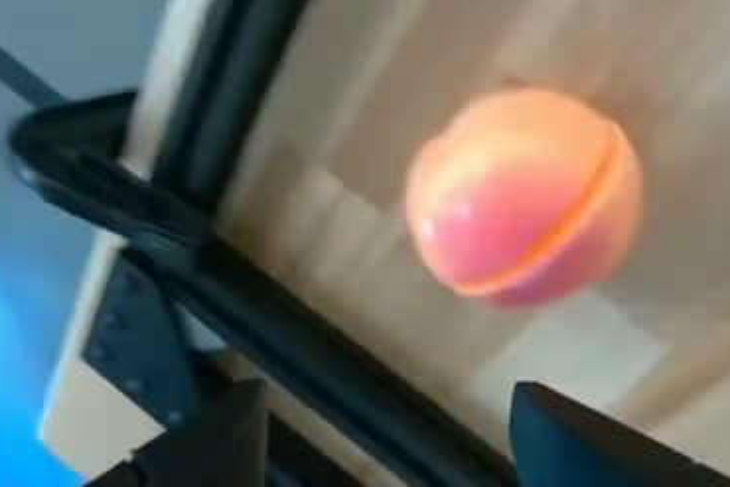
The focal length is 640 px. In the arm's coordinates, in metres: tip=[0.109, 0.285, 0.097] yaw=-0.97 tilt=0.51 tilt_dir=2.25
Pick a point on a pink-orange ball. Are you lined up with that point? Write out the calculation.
Pink-orange ball: pixel (525, 196)
Where the gripper would land: (504, 279)
Gap right in the picture ~ 0.002 m
Gap up in the picture ~ 0.023 m
Picture right, in the arm's axes = (cos(yaw), sin(yaw)) = (cos(-0.97), sin(-0.97)) = (0.565, -0.825)
Picture up, in the arm's axes = (-sin(yaw), cos(yaw)) = (0.825, 0.565)
Move = gap right * picture right + gap up * picture up = 0.002 * (0.565, -0.825) + 0.023 * (0.825, 0.565) = (0.020, 0.011) m
Goal = tip + move = (0.109, 0.285) + (0.020, 0.011) = (0.129, 0.296) m
Distance to move = sqrt(0.020**2 + 0.011**2) = 0.023 m
Lined up (within 0.02 m)? 0.023 >= 0.02, so no
